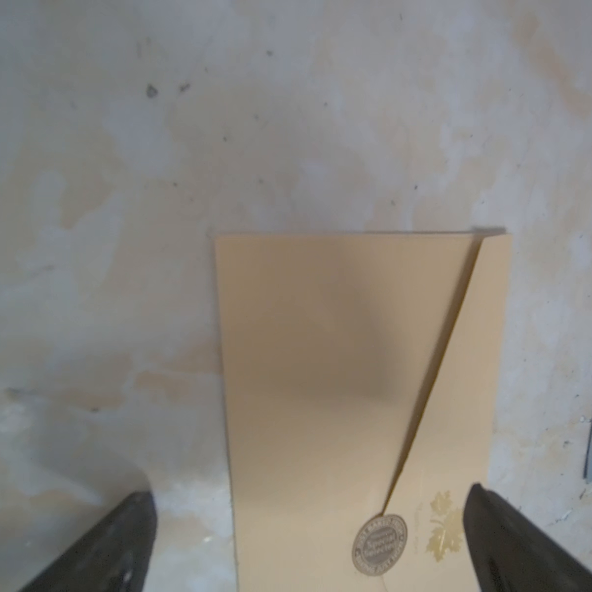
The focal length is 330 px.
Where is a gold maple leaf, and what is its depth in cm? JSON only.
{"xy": [447, 533], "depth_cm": 14.3}
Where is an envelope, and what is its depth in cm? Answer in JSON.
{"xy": [361, 323], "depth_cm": 11.0}
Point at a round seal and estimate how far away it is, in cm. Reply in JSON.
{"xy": [381, 537], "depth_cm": 12.9}
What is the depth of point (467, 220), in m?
0.118
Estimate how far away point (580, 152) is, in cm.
13.3
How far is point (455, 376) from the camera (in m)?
0.129
